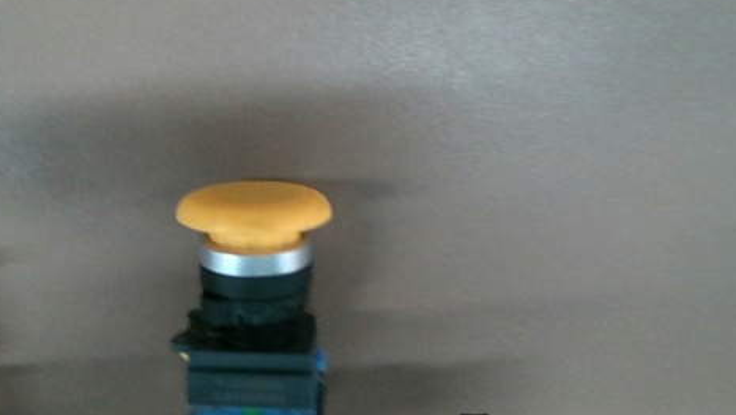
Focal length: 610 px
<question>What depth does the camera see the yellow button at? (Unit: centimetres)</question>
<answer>Roughly 15.2 cm.</answer>
